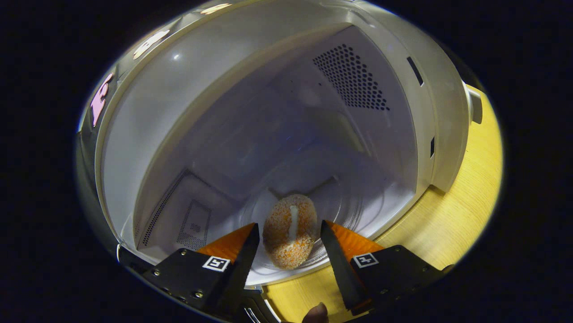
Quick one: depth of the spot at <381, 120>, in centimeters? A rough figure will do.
9 cm
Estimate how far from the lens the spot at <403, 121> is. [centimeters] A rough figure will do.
7 cm
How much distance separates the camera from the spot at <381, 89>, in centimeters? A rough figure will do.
6 cm
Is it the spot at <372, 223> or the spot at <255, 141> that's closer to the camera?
the spot at <372, 223>
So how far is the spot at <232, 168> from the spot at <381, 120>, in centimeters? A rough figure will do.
26 cm
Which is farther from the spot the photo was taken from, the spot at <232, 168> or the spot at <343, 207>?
the spot at <232, 168>
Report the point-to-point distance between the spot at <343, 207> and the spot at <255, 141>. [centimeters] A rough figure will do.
20 cm
